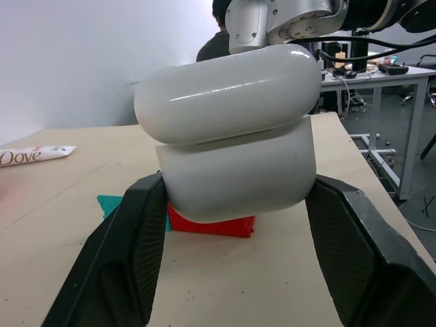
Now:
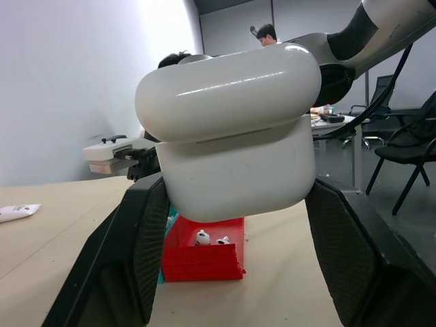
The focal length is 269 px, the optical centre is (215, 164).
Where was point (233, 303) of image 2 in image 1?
[235, 259]
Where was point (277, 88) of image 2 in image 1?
moved
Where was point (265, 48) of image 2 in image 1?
moved
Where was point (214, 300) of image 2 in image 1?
[216, 254]
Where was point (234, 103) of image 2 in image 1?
moved
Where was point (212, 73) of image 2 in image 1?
moved
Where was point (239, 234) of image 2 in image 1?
hidden
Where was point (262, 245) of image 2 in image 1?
hidden
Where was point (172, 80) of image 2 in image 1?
moved
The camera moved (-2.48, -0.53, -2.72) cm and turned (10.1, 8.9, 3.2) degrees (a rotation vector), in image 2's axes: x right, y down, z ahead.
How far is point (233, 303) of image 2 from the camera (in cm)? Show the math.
In image 1: (235, 259)
Lens distortion: small
Corrected for the turn = (235, 259) rotated by (-10.1, -8.9, -3.2) degrees = (200, 316)
Shift in x = 200 - 233 = -33 px
Pixels from centre = 200 - 215 = -15 px
Depth = (focal length * move right - pixels from centre * move ahead) / shift = (269 * (-2.48) - (-15) * (-2.72)) / (-33) = (-667.12 - 40.8) / (-33) = -707.92 / (-33) = 21.5 cm
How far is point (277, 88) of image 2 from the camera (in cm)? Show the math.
In image 1: it moved, so can't triangulate
Depth ≈ 7.3 cm
